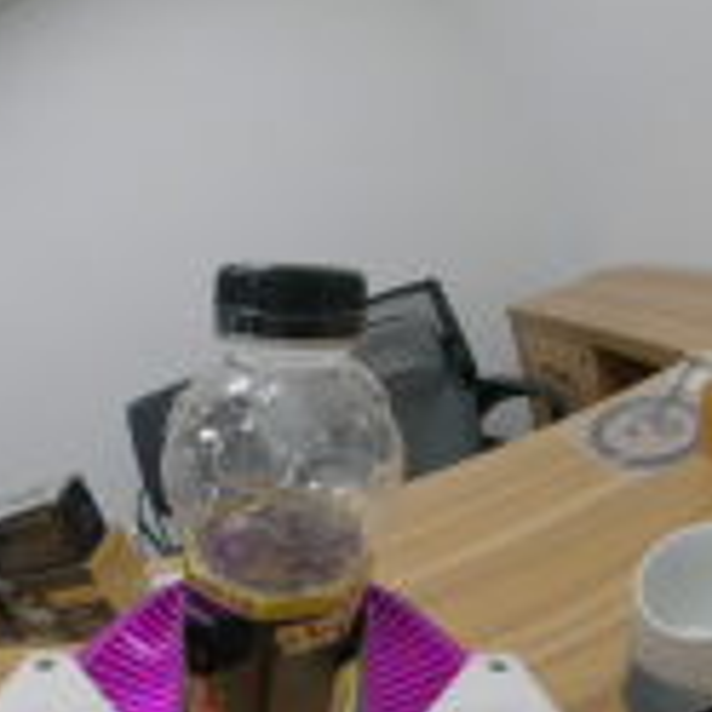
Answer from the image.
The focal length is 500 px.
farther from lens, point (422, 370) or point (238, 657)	Point (422, 370)
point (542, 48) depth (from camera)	128.3 centimeters
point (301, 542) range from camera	9.4 centimeters
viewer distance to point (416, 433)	113.4 centimeters
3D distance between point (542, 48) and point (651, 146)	49.8 centimeters
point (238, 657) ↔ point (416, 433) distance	105.5 centimeters
